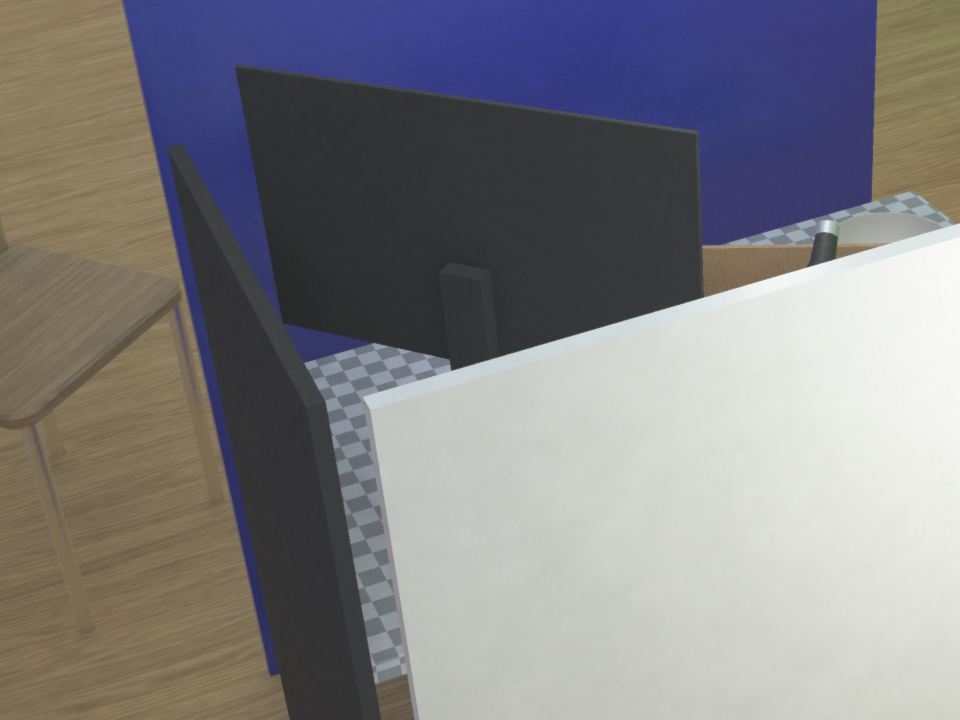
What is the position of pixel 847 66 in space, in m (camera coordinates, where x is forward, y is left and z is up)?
(2.737, -0.555, 0.443)

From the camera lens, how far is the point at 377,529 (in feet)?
7.137

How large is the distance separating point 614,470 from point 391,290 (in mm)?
693

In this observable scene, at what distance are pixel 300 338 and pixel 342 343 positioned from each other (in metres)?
0.066

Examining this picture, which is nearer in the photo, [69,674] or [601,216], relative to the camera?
[601,216]

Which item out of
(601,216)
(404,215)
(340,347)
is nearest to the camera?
(601,216)

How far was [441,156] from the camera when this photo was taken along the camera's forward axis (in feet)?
6.730

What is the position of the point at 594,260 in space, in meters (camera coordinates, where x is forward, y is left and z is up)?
(2.027, -0.128, 0.111)

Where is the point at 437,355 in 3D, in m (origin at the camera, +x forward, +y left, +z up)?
(2.225, 0.052, 0.006)

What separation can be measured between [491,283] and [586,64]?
58.0cm

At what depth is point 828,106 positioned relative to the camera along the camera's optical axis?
108.73 inches

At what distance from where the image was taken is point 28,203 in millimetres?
4398

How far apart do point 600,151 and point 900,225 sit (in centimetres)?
78.0

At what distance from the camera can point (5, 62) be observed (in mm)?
5131

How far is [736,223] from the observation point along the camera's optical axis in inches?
110.68

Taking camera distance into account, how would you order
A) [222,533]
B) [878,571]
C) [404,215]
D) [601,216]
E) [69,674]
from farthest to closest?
1. [222,533]
2. [69,674]
3. [404,215]
4. [601,216]
5. [878,571]

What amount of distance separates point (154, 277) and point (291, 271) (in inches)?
35.99

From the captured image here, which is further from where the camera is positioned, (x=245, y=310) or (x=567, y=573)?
(x=245, y=310)

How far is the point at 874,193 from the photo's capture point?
4.046m

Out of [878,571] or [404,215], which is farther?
[404,215]

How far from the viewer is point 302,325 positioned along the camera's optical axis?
2310mm

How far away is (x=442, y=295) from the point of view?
212.9 centimetres

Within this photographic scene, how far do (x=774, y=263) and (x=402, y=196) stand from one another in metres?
0.570
